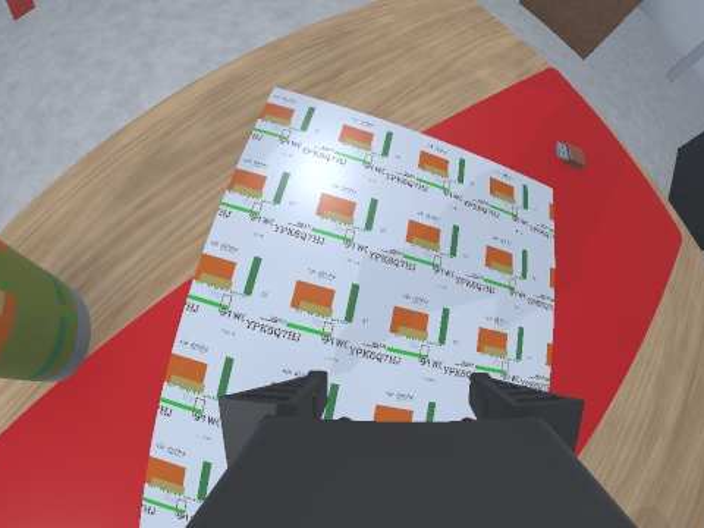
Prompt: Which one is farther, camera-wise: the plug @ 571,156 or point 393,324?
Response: The plug @ 571,156.

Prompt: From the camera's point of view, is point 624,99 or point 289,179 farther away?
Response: Point 624,99.

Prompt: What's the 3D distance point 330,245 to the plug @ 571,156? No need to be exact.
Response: 8 inches.

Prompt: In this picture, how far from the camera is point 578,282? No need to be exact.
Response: 9 inches.

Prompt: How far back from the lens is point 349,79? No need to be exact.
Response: 9 inches.

